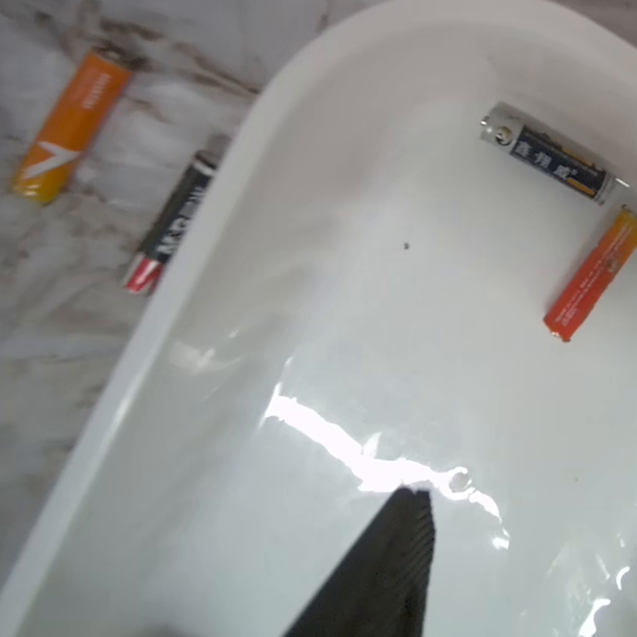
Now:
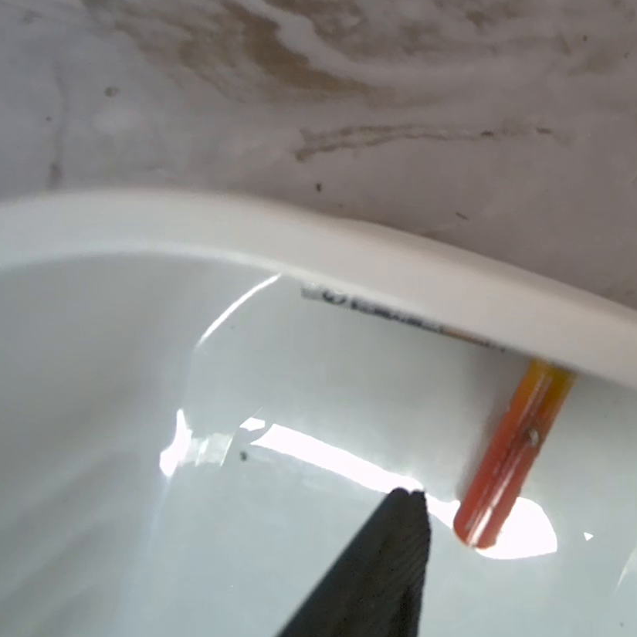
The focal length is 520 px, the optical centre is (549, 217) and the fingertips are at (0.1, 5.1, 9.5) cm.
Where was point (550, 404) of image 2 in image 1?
[628, 246]
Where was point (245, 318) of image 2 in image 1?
[436, 150]
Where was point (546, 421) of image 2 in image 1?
[623, 256]
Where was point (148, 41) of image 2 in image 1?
out of view
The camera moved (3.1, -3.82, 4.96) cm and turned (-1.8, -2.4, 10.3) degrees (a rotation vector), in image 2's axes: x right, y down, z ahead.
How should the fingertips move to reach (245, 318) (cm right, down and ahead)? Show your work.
In image 1: (436, 150)
Lens distortion: small
With the camera's turn undone = (436, 150) rotated by (1.8, 2.4, -10.3) degrees = (447, 153)
Parallax in x = 447 - 245 = 202 px
Pixels from centre = 447 - 549 = -102 px
Depth = (focal length · move right - pixels from centre · move ahead) / parallax = (520 · 3.1 - (-102) · 4.96) / 202 = (1612 - (-505.92)) / 202 = 2117.92 / 202 = 10.5 cm
Right of the camera ≈ -6.2 cm
Down from the camera ≈ 1.9 cm
Offset = (right, down, depth) - fingertips = (-6.2, 1.9, 10.5) - (0.1, 5.1, 9.5) = (-6.3, -3.2, 1.0) cm
Between the fingers? no
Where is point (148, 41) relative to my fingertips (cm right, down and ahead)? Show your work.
In image 1: out of view, so can't triangulate
Depth by eye ≈ 10.4 cm
Right of the camera ≈ -8.0 cm
Down from the camera ≈ -3.3 cm
Offset = (right, down, depth) - fingertips = (-8.0, -3.3, 10.4) - (0.1, 5.1, 9.5) = (-8.1, -8.4, 0.9) cm
Between the fingers? no
